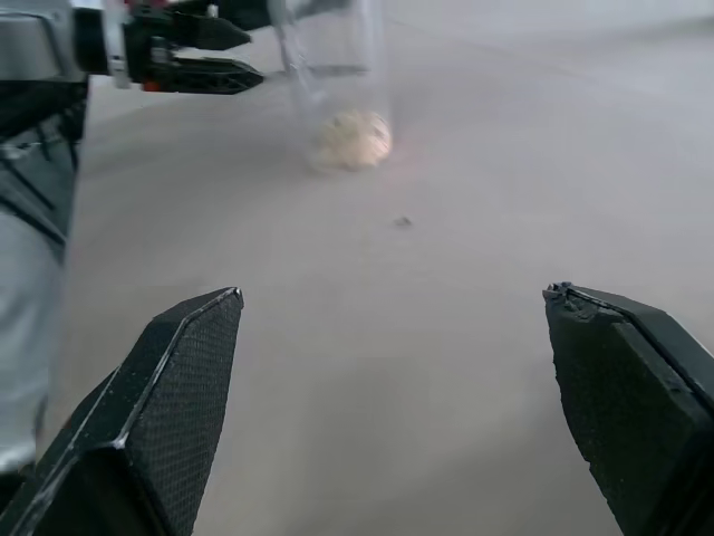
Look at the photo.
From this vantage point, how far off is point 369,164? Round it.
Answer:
The camera is 12 in from point 369,164.
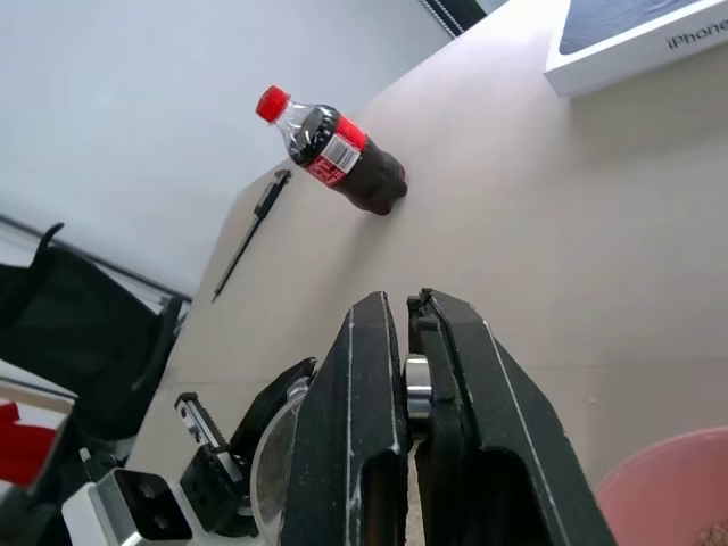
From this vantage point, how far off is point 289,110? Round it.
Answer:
The camera is 15 in from point 289,110.
